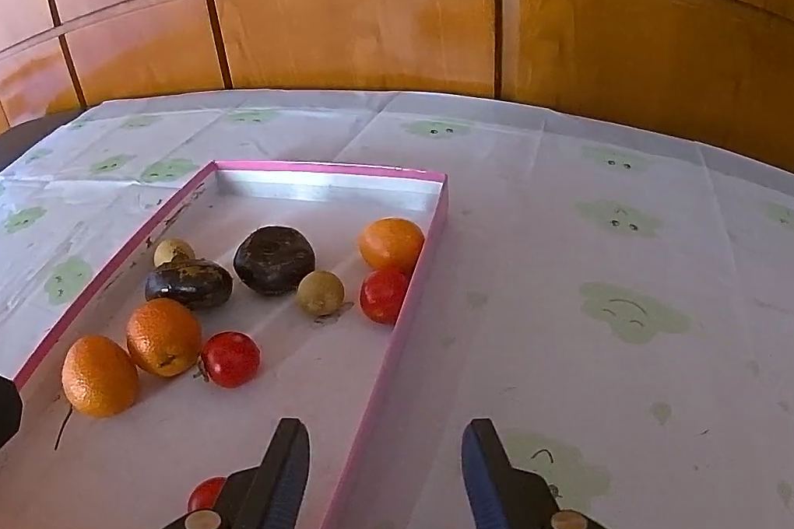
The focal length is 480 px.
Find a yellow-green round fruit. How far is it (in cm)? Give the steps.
Position in the image: (318, 292)
Opposite edges: (303, 310), (337, 277)
Size in pixels = √((337 - 303)² + (310 - 277)²) = 47 px
True size ≈ 2.5 cm
Depth = focal length × true size / size in pixels = 480 × 2.5 / 47 = 25.5 cm
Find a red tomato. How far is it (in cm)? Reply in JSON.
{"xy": [228, 355], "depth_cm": 21.8}
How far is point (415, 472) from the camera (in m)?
0.197
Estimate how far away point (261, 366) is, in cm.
24.0
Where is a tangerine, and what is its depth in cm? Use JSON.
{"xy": [98, 373], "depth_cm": 20.0}
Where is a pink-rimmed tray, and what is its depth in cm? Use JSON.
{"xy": [111, 481], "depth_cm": 19.1}
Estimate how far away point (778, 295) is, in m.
0.259
